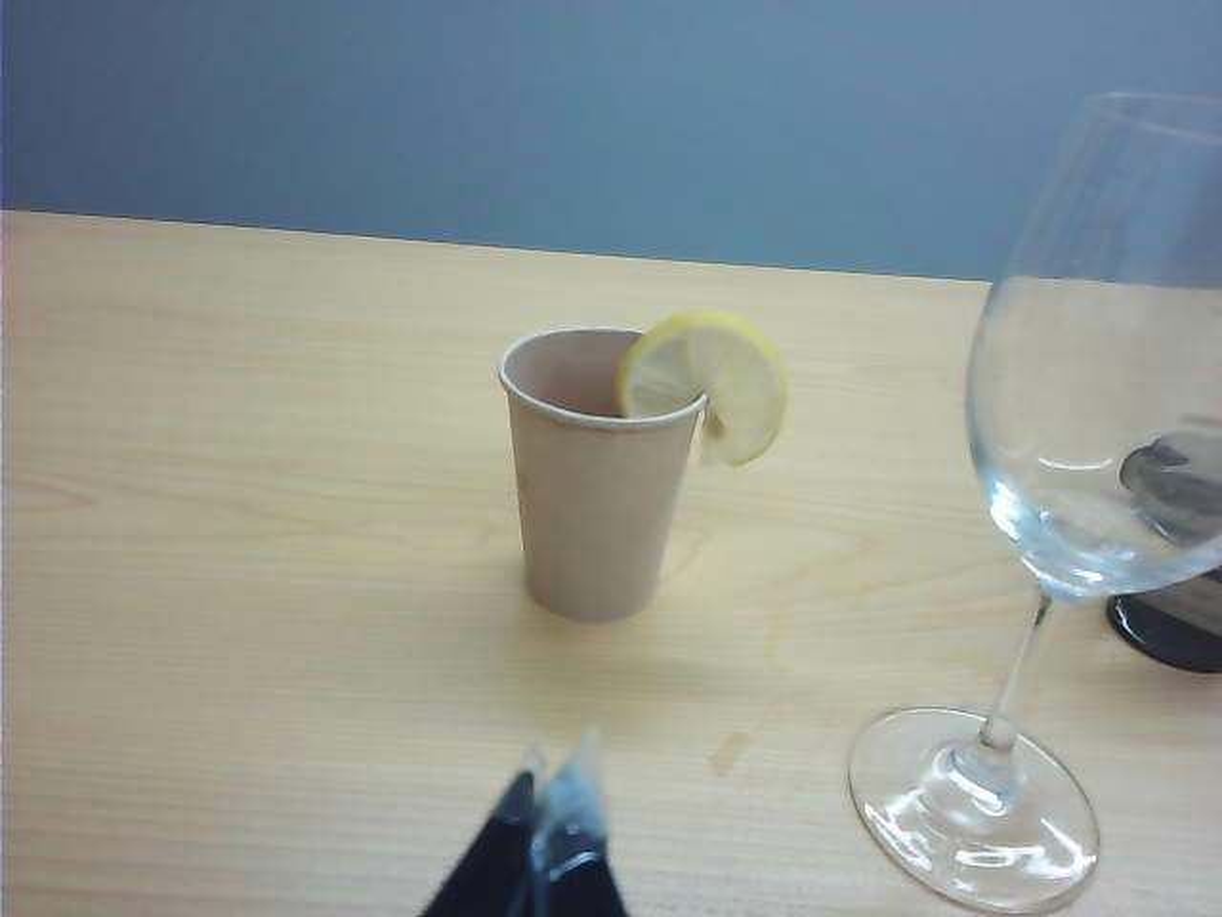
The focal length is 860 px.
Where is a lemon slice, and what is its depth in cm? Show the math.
Pixel: (715, 354)
Edges: (636, 342), (781, 418)
Size in the image = √((781 − 636)² + (418 − 342)²) = 164 px
Physical size ≈ 5.6 cm
Depth = focal length × physical size / size in the image = 860 × 5.6 / 164 = 29.4 cm
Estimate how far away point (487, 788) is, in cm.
26.2
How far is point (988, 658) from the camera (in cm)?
32.8
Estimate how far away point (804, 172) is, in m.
0.670
